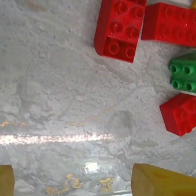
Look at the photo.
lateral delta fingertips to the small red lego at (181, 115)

105 mm right

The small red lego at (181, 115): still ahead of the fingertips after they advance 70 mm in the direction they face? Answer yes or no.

Yes

